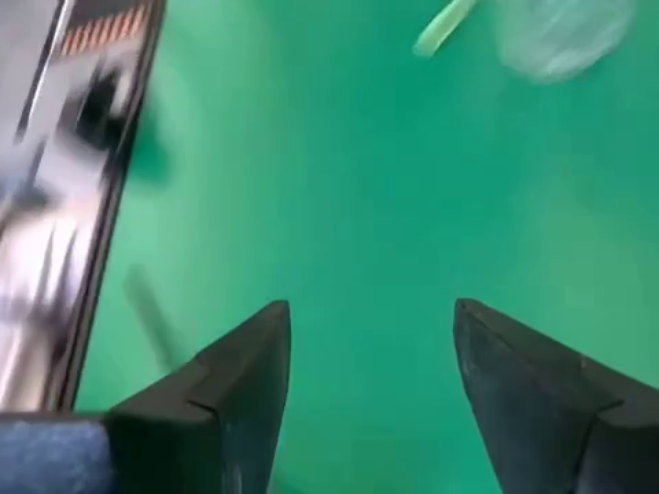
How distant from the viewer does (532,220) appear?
0.851 feet

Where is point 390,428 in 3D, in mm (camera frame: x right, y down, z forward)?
(35, 103, 253)

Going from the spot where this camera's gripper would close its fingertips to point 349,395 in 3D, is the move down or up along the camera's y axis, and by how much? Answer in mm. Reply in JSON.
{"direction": "down", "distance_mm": 72}

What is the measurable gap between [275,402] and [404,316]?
0.636ft

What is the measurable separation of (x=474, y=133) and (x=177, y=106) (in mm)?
272

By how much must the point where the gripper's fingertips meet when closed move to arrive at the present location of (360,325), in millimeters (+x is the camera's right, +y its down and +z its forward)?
(9, 32, 170)

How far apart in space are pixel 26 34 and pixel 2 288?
2.756 metres

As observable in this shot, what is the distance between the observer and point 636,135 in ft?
0.827

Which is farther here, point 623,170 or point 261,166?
point 261,166

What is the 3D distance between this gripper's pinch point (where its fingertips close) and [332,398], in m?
0.179

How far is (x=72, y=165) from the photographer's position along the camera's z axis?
39.9 cm

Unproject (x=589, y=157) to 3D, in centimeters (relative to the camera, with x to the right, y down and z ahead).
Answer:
(15.2, -5.2, 25.8)

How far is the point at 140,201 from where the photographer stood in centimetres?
39.1

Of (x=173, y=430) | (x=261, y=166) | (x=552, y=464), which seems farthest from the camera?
(x=261, y=166)

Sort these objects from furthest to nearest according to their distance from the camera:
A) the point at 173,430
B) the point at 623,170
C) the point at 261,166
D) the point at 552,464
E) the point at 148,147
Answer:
the point at 148,147
the point at 261,166
the point at 623,170
the point at 552,464
the point at 173,430

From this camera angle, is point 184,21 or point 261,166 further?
point 184,21

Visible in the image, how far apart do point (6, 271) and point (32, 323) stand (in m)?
0.076

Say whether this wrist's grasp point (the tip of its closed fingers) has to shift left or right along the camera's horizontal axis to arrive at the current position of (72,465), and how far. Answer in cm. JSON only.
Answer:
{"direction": "left", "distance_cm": 3.0}

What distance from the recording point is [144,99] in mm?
435

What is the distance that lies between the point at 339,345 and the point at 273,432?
197 millimetres

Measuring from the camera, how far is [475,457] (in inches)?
9.18

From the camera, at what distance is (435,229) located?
0.918 ft

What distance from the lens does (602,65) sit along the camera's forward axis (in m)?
0.272

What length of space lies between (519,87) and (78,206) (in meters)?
0.387

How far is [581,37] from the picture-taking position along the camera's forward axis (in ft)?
0.927

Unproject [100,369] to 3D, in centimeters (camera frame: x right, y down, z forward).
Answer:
(-17.9, 9.6, 34.8)

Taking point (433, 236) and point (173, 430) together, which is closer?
point (173, 430)
